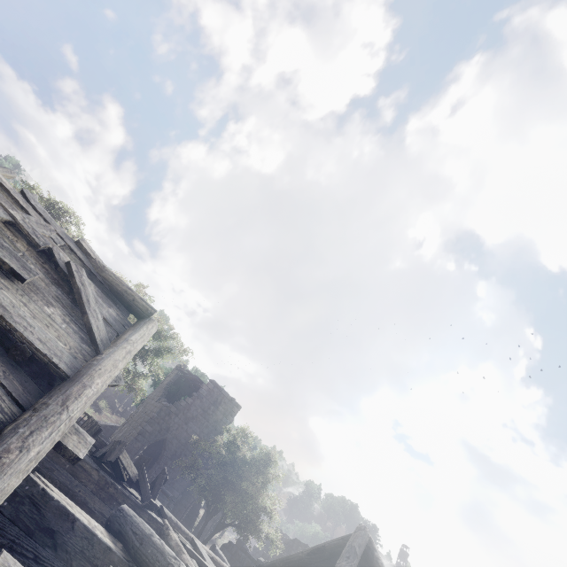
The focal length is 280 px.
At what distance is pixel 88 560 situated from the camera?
3.95m

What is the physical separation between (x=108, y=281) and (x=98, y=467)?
5.05m

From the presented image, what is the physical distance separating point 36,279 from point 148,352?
13.3m

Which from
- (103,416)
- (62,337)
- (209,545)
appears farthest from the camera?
(103,416)

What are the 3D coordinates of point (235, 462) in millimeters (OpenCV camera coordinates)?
(-3066, 11391, 18000)

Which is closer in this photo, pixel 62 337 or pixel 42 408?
pixel 42 408

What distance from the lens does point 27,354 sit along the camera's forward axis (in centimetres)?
351

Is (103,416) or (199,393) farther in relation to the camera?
(103,416)

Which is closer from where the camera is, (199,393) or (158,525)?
(158,525)

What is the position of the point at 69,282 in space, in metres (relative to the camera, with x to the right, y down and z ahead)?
(-3.93, -0.02, 5.21)

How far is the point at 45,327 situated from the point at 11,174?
171 inches

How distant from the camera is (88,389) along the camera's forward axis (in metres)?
3.71

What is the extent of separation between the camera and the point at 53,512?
3887 mm

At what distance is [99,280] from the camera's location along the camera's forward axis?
6.41 m

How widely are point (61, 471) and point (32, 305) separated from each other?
5473 mm

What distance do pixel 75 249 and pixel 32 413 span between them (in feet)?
14.4

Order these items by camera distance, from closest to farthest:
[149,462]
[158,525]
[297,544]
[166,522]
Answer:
[158,525] → [166,522] → [149,462] → [297,544]

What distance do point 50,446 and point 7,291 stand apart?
2.18m

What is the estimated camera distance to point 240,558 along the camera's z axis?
15484 mm

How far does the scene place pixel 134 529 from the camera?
459 cm

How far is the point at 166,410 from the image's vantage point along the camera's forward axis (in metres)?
23.2

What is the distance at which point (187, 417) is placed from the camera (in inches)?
944

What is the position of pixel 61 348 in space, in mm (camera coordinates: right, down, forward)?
(-3090, 907, 3947)
